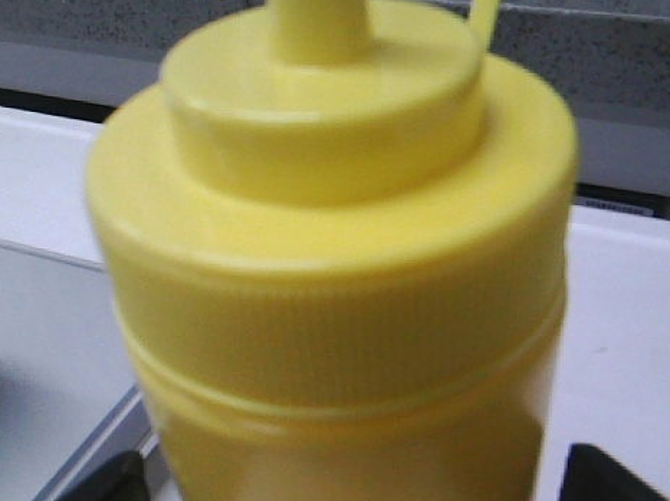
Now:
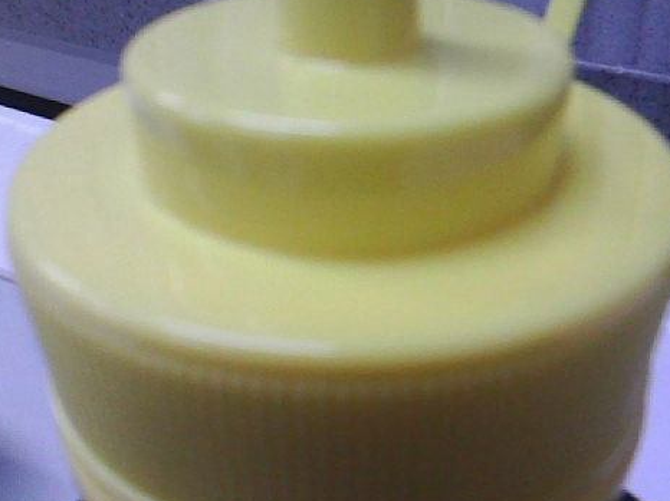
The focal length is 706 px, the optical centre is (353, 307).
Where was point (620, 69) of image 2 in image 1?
[508, 6]
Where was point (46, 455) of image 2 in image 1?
[49, 378]
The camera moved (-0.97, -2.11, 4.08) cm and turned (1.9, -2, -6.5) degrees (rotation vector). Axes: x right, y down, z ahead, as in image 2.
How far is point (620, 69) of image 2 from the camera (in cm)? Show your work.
Same point in image 1: (508, 6)
Lens distortion: small
Corrected for the turn = (508, 6) rotated by (-1.9, 2, 6.5) degrees = (564, 51)
Parallax in x = 564 − 620 = -56 px
Pixels from centre = 564 − 353 = 211 px
Depth = (focal length × move right − pixels from centre × move ahead) / parallax = (706 × (-0.97) − 211 × 4.08) / (-56) = (-684.82 − 860.88) / (-56) = -1545.7 / (-56) = 27.6 cm
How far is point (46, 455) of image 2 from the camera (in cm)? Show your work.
Same point in image 1: (49, 378)
Lens distortion: small
Corrected for the turn = (49, 378) rotated by (-1.9, 2, 6.5) degrees = (70, 367)
Parallax in y = 367 − 455 = -88 px
Pixels from centre = 367 − 307 = 60 px
Depth = (focal length × move down − pixels from centre × move ahead) / parallax = (706 × (-2.11) − 60 × 4.08) / (-88) = (-1489.66 − 244.8) / (-88) = -1734.46 / (-88) = 19.7 cm
